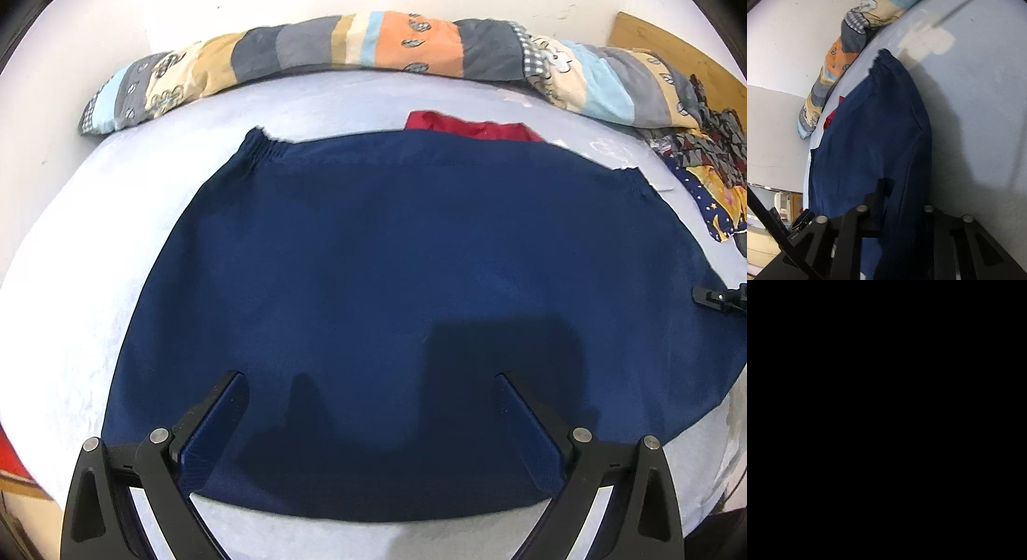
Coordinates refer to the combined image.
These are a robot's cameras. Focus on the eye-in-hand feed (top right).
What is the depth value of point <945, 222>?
60 mm
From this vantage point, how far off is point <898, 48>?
213 mm
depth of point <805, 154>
1146 mm
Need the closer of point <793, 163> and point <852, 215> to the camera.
point <852, 215>
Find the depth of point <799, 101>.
1250 mm
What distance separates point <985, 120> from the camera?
79 mm
